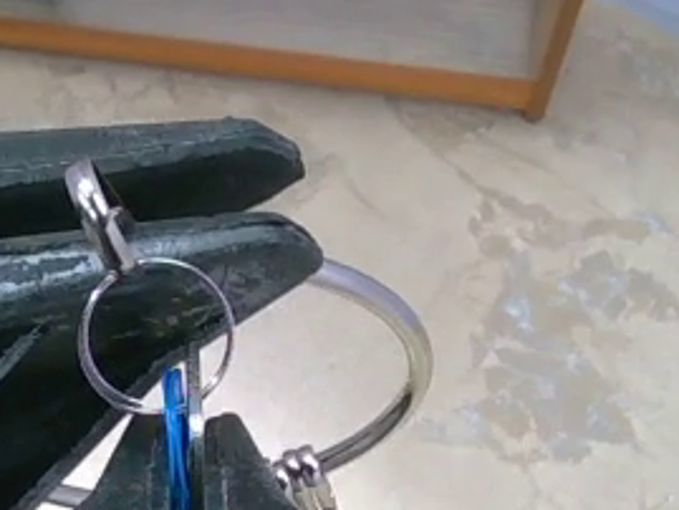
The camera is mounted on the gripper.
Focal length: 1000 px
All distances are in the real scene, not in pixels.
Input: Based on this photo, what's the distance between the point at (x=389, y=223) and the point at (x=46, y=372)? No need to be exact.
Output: 477 millimetres
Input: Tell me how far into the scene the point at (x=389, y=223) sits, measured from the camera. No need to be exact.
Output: Roughly 601 millimetres.
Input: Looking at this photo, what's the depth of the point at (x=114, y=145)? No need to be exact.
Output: 121 millimetres or so.
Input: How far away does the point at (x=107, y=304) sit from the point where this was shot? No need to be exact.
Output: Somewhere near 117 millimetres.
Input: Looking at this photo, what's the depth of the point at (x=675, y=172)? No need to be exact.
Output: Its depth is about 631 millimetres.
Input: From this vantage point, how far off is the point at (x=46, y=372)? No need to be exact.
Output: Close to 130 millimetres.
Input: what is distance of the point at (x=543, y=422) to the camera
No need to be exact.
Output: Looks like 537 millimetres.
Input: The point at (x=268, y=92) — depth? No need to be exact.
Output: About 653 millimetres.
